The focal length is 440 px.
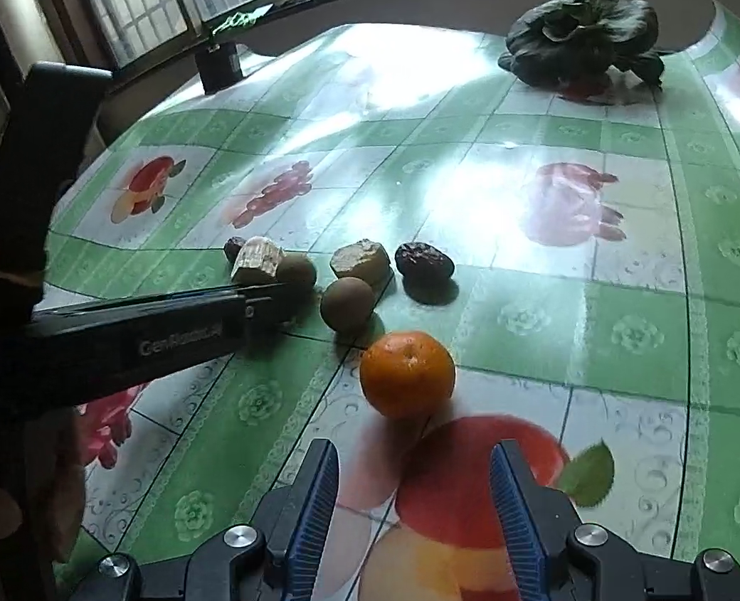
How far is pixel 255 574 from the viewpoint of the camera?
0.221 ft

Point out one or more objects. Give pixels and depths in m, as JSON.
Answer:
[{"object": "glossy round orange", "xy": [407, 375], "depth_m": 0.146}, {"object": "tablecloth", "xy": [652, 334], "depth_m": 0.152}]

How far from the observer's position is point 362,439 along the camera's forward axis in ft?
0.53

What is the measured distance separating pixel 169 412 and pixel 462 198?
8.03 inches

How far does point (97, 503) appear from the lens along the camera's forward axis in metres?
0.17

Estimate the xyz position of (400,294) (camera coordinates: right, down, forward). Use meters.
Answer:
(0.015, -0.003, 0.211)

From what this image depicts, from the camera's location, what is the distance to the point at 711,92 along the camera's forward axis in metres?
0.29

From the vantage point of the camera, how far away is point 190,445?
0.597 ft

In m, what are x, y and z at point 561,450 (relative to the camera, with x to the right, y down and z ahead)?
(0.065, 0.051, 0.133)

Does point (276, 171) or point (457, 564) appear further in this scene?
point (276, 171)

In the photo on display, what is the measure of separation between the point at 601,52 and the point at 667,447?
385mm

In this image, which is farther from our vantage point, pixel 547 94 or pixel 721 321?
pixel 547 94

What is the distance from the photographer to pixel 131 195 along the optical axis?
16.31 inches

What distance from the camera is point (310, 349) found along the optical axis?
20.3cm

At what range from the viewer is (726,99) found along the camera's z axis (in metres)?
0.27

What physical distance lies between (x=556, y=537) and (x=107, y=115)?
7.635 feet

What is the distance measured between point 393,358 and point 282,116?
0.37 metres

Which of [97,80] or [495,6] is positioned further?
[495,6]
